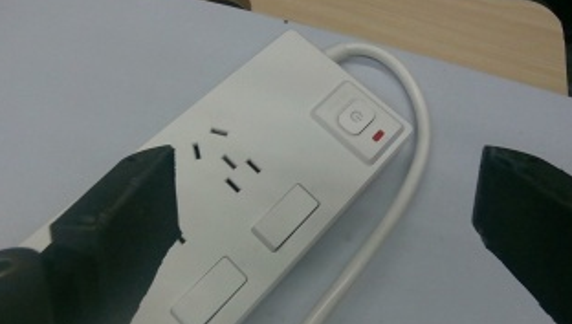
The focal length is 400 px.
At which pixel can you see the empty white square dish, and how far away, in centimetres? no empty white square dish in this image
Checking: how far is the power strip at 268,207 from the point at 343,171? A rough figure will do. 4 cm
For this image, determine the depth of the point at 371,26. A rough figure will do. 28 cm
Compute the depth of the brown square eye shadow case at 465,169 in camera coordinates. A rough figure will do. brown square eye shadow case not visible
